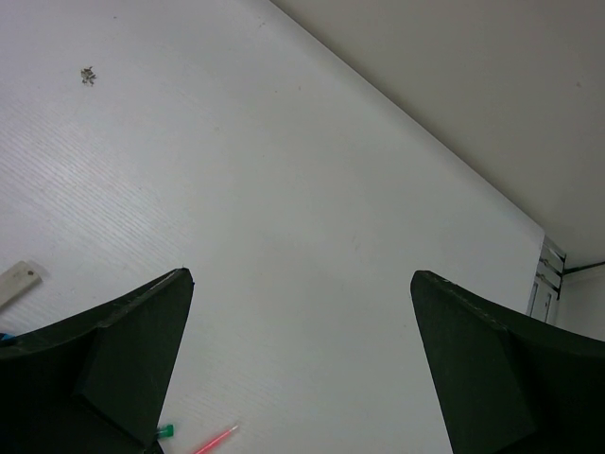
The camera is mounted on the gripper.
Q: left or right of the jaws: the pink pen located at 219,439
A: left
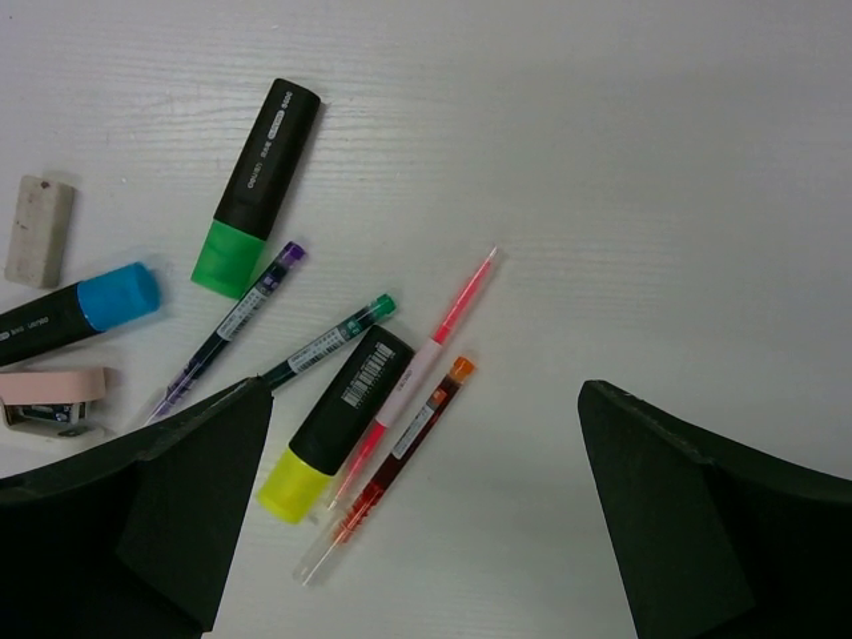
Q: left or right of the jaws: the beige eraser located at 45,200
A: left
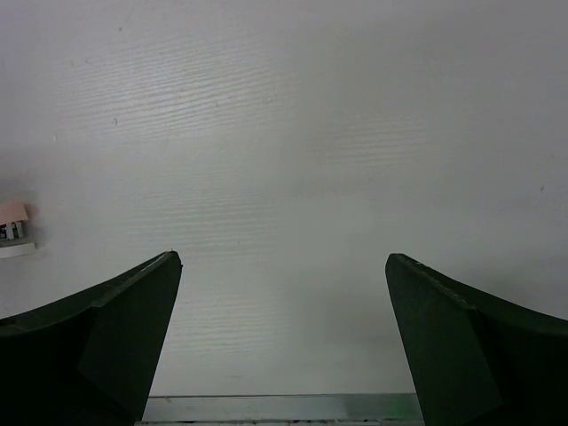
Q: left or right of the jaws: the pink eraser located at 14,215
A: left
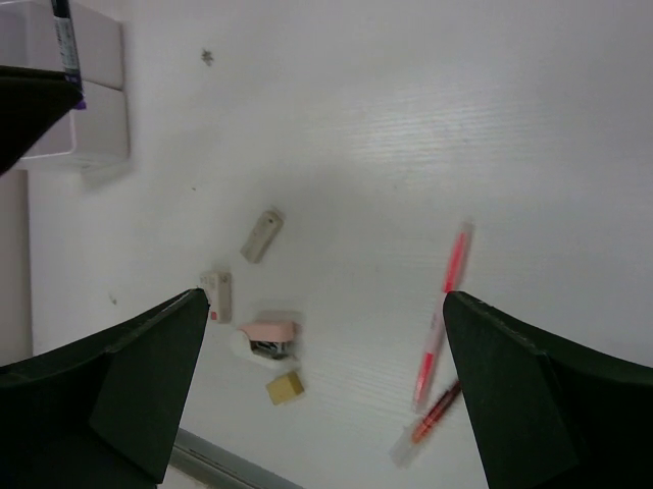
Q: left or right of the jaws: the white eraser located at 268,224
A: left
